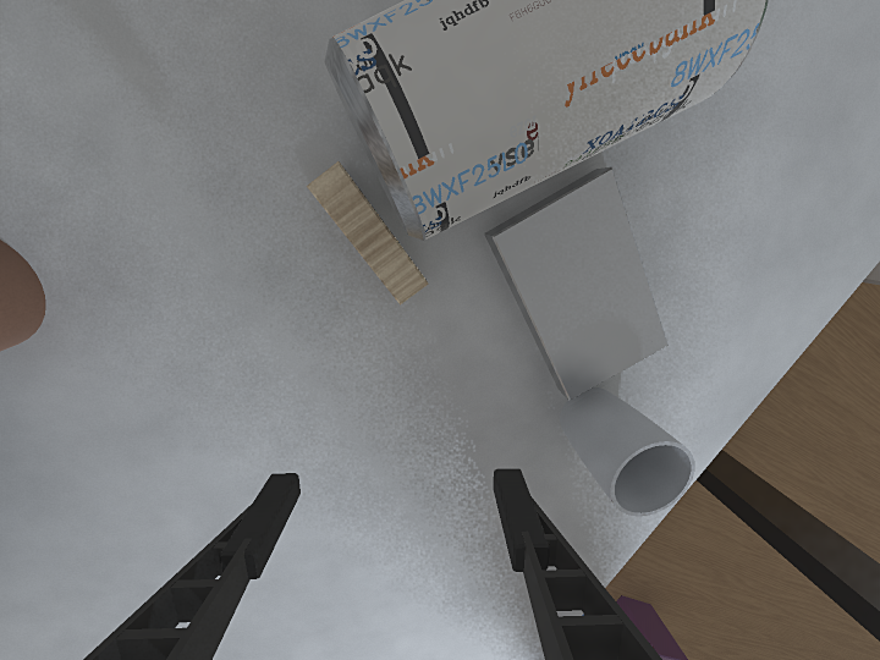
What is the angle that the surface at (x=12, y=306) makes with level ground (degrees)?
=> 90
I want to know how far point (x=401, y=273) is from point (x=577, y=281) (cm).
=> 8.3
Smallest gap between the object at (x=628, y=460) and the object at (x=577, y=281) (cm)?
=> 0.7
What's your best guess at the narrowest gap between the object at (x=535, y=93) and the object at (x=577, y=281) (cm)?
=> 1.5
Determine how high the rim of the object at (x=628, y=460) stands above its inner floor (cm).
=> 5.2
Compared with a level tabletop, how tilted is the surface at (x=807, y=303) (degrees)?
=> 0
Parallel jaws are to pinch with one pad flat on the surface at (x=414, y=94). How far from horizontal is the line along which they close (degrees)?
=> 80
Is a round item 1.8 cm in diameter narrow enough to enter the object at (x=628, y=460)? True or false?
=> True
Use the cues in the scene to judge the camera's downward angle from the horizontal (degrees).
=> 69
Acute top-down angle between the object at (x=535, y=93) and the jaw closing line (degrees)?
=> 25
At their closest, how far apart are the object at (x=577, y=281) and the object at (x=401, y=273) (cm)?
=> 3.4
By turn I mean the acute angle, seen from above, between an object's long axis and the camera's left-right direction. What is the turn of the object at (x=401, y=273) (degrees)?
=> 55
